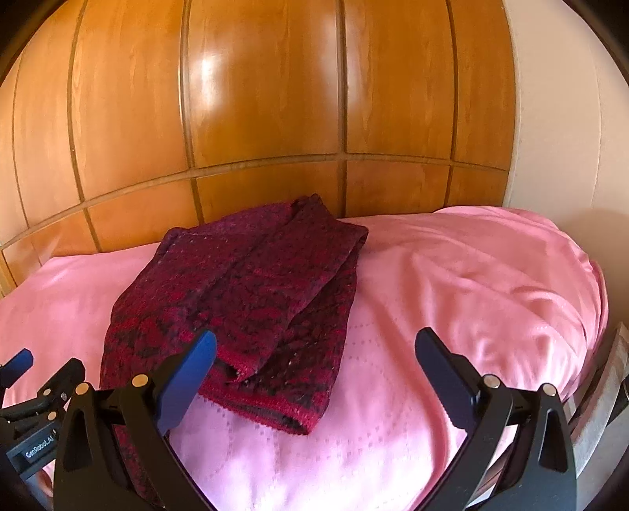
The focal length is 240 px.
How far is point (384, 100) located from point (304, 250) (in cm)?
43.8

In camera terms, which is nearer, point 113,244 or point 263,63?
point 263,63

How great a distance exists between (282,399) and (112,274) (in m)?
0.49

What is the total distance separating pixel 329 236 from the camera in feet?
1.37

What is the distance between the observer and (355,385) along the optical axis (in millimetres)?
211

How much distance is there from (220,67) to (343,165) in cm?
38.2

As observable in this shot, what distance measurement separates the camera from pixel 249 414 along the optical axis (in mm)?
172

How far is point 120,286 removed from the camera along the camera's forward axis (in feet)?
1.23

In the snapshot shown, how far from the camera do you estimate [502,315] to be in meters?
0.27

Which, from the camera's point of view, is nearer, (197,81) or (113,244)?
(197,81)

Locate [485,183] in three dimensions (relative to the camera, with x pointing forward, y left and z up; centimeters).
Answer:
(67.0, -62.0, 28.0)

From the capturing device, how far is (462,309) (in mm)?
283

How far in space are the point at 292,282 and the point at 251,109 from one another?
400 millimetres

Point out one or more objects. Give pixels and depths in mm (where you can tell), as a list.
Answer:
- pink cover [491,283]: 328 mm
- sweater [252,283]: 280 mm
- white wall [562,138]

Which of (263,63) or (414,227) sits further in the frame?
(414,227)

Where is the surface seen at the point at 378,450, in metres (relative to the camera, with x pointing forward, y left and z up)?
(0.154, -0.057, -0.159)

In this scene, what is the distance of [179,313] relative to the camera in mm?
181

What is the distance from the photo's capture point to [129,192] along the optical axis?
18.39 inches
